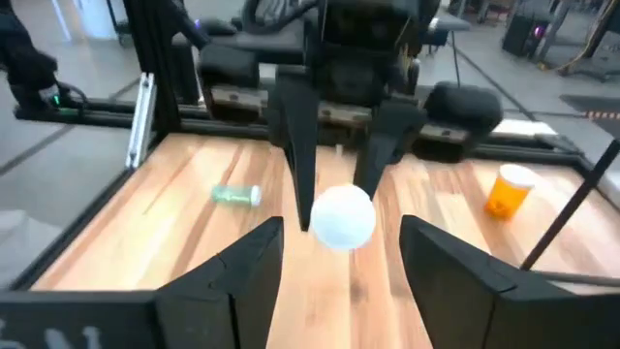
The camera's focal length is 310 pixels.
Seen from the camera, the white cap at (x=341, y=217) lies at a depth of 12cm.
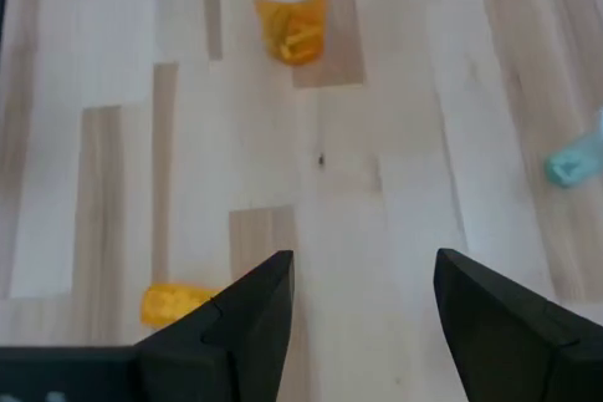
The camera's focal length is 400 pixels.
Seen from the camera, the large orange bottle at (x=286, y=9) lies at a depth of 21cm.
